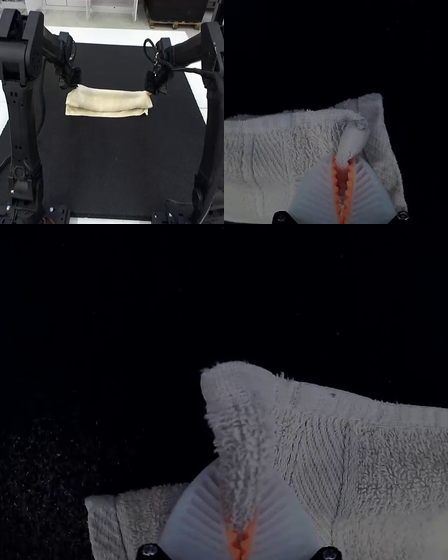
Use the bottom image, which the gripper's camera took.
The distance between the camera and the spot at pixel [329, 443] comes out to 5.9 inches.
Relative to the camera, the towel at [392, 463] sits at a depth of 5.9 inches.
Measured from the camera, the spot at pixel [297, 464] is 5.7 inches away.
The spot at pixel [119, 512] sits 5.3 inches from the camera.
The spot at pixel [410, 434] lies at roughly 5.9 inches from the camera.
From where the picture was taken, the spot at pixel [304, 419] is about 5.8 inches away.
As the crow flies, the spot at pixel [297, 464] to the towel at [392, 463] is 1.6 inches.
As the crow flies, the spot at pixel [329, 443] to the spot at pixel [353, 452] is 0.4 inches.
